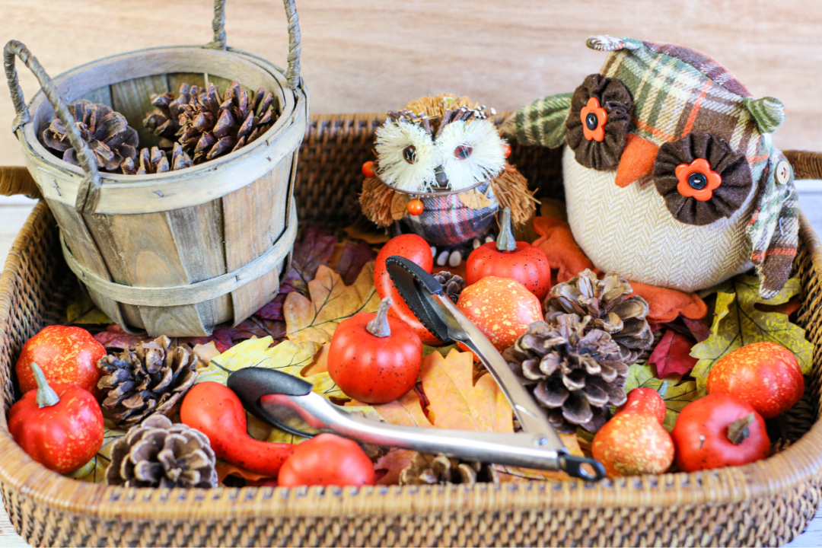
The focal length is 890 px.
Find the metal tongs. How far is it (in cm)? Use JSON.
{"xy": [451, 443], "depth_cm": 44.9}
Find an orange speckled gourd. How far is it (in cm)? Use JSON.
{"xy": [759, 377], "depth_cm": 49.3}
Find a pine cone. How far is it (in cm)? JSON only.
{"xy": [569, 371], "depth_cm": 48.6}
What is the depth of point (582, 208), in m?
0.59
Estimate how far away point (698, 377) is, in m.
0.54
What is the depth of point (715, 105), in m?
0.52
